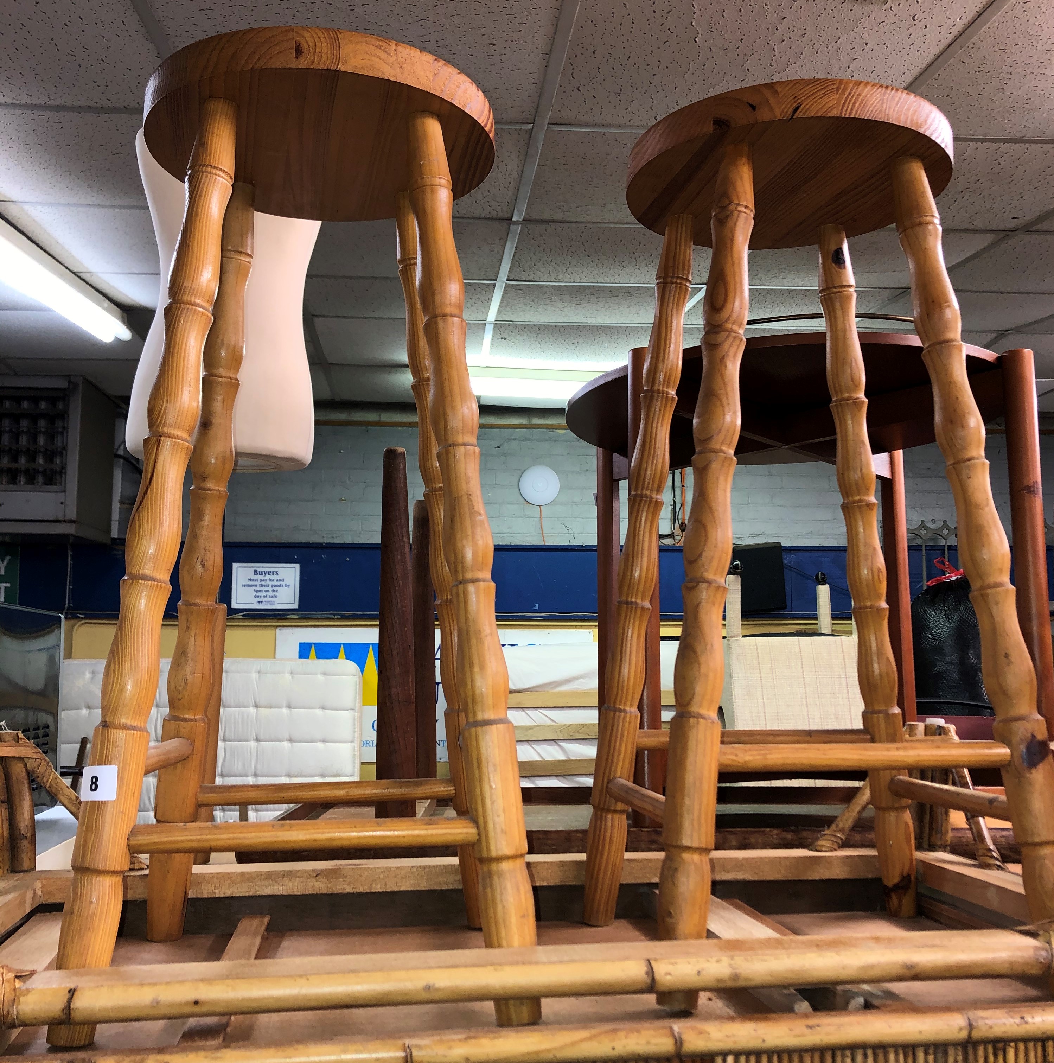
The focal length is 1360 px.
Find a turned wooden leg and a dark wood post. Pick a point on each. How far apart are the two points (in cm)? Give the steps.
Turned wooden leg: pixel (150, 566), depth ≈ 92.8 cm
Dark wood post: pixel (651, 640), depth ≈ 124.4 cm
Gap in the image plane ≈ 37.8 cm
Depth gap = 124.4 - 92.8 = 31.6 cm
Total distance = √(gap in the image plane² + depth gap²) = √(37.8² + 31.6²) = 49.3 cm
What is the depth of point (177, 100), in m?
0.978
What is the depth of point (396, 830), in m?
0.915
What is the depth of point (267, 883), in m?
1.020
